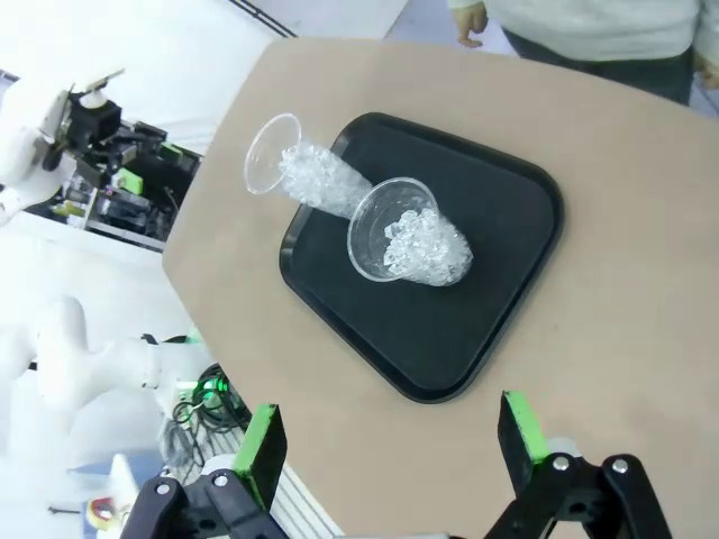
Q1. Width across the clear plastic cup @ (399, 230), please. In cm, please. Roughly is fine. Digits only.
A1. 8

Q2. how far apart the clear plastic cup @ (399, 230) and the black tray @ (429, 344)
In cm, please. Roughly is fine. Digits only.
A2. 12

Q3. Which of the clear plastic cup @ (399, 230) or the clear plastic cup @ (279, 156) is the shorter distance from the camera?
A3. clear plastic cup @ (399, 230)

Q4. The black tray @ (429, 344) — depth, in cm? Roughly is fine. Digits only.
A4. 41

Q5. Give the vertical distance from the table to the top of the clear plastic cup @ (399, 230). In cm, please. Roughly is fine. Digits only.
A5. 11

